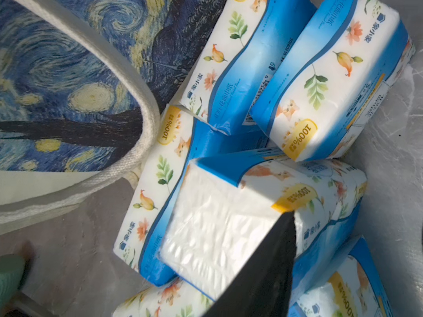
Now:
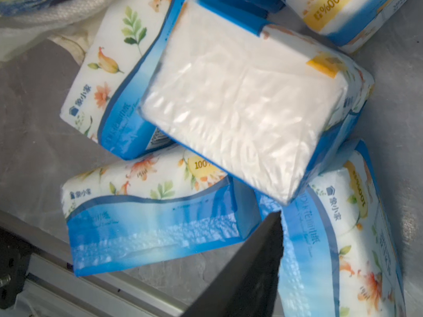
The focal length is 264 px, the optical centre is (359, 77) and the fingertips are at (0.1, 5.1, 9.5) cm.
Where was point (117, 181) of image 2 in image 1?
[151, 307]
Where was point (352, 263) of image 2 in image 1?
out of view
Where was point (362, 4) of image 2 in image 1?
[327, 131]
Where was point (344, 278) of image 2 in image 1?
out of view
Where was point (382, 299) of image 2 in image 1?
out of view
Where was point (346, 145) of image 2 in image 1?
[344, 247]
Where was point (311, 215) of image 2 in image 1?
out of view
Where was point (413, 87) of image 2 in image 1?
[402, 179]
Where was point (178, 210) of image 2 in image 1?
out of view
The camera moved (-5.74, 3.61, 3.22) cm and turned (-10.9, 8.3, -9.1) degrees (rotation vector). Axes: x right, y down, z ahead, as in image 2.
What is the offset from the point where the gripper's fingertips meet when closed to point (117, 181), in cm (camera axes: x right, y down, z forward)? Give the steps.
Match in image 1: (151, 307)
Lens distortion: small, but non-square pixels can throw off triangulation
Estimated depth ≈ 18.3 cm
Right of the camera ≈ -16.8 cm
Down from the camera ≈ 6.8 cm
Offset = (right, down, depth) − fingertips = (-16.8, 6.8, 18.3) − (0.1, 5.1, 9.5) = (-16.9, 1.7, 8.8) cm
Would closing now pinch that exact spot? no
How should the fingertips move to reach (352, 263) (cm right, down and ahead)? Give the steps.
Match in image 1: out of view, so can't triangulate
Estimated depth ≈ 15.6 cm
Right of the camera ≈ -0.4 cm
Down from the camera ≈ 10.3 cm
Offset = (right, down, depth) − fingertips = (-0.4, 10.3, 15.6) − (0.1, 5.1, 9.5) = (-0.5, 5.2, 6.1) cm
Would closing now pinch that exact spot? no
